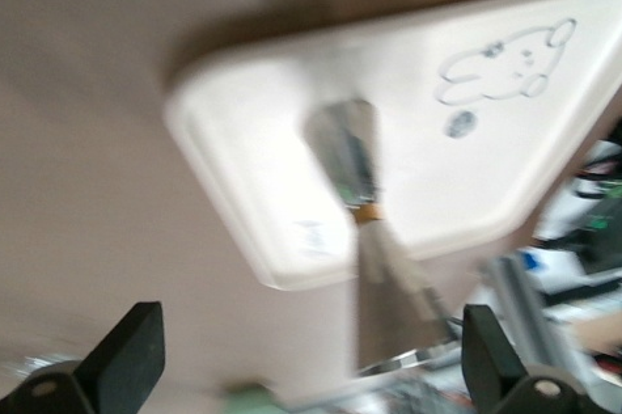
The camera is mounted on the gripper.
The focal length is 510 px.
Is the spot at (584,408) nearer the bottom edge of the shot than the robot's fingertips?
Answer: Yes.
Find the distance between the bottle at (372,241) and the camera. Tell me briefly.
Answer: The bottle at (372,241) sits about 20.1 cm away.
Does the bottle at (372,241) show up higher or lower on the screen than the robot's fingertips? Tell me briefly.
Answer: The bottle at (372,241) is higher in the photo.
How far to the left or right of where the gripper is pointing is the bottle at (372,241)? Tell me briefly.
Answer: Approximately 2.1 cm right.
